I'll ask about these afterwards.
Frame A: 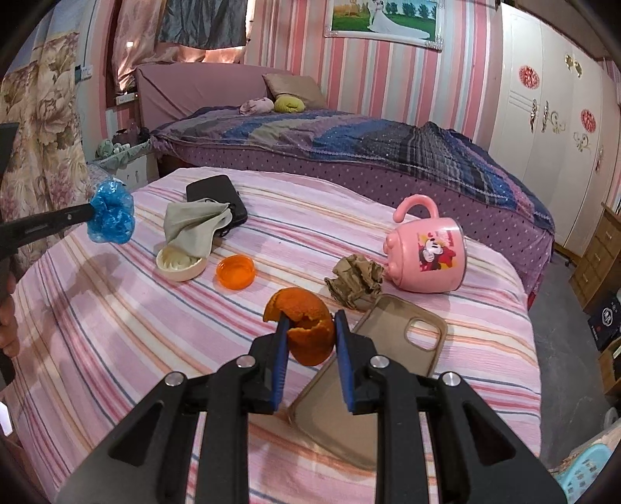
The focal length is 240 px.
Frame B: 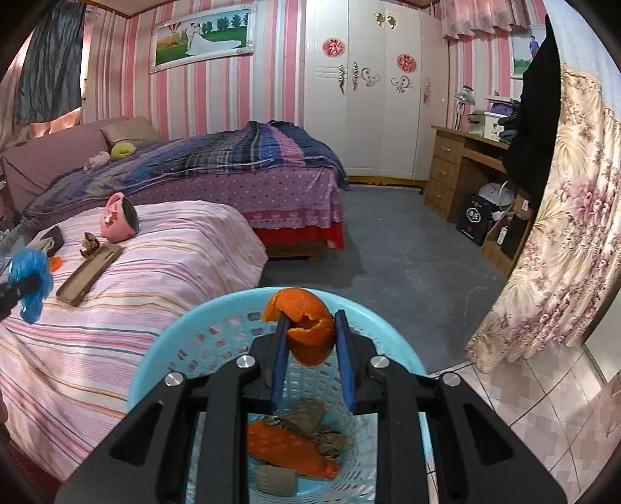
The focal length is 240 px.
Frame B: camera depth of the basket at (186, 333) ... 8.0 inches.
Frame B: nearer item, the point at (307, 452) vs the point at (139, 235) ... The point at (307, 452).
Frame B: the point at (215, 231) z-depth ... 17.1 inches.
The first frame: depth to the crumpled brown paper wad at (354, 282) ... 8.3 inches.
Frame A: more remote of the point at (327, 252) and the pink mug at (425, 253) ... The point at (327, 252).
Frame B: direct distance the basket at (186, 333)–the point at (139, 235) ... 11.2 inches.
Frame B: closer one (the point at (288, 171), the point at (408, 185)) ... The point at (288, 171).
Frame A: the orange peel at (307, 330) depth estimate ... 4.2 inches.
